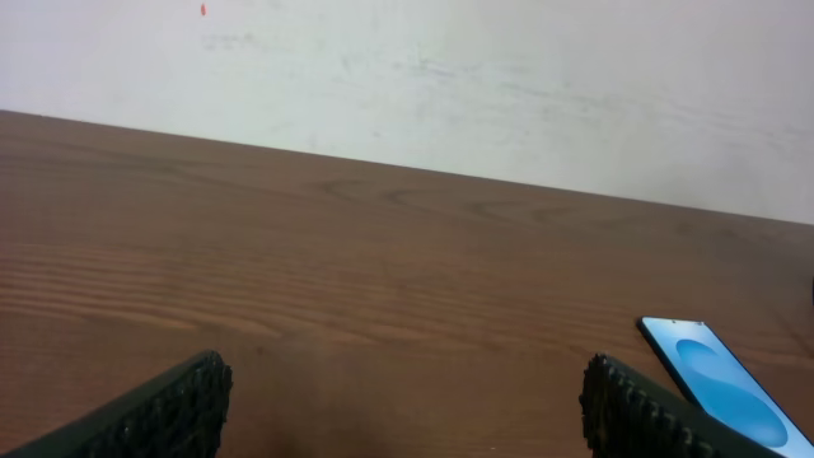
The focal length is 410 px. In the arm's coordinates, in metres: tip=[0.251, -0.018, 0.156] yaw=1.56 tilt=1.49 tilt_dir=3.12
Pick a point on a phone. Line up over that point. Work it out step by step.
Phone: at (716, 383)
Spot straight below the gripper: below the image
Gap right in the image ≈ 0.289 m
Gap up in the image ≈ 0.164 m
Image right, in the arm's axes = (cos(yaw), sin(yaw)) = (cos(1.56), sin(1.56)) = (0.011, 1.000)
Image up, in the arm's axes = (-sin(yaw), cos(yaw)) = (-1.000, 0.011)
Move = gap right * image right + gap up * image up = 0.289 * (0.011, 1.000) + 0.164 * (-1.000, 0.011) = (-0.161, 0.291) m
New position = tip + move = (0.251, -0.018) + (-0.161, 0.291) = (0.090, 0.273) m
Length of the move = sqrt((-0.161)^2 + 0.291^2) = 0.333 m
Lined up to begin with (within 0.02 m)? 0.333 >= 0.02, so no
